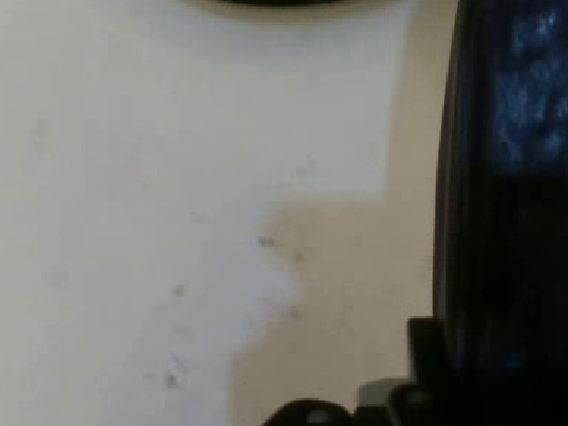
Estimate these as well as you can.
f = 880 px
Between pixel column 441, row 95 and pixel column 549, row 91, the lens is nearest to pixel column 549, row 91.
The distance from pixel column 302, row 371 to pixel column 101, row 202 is 0.108 meters.
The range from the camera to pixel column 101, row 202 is 0.370 meters.
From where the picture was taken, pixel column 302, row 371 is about 0.344 meters away.
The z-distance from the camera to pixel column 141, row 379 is 0.363 meters.
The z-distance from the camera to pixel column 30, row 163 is 0.380 meters.
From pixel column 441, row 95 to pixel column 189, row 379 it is 0.150 meters.
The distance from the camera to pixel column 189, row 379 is 0.357 meters.
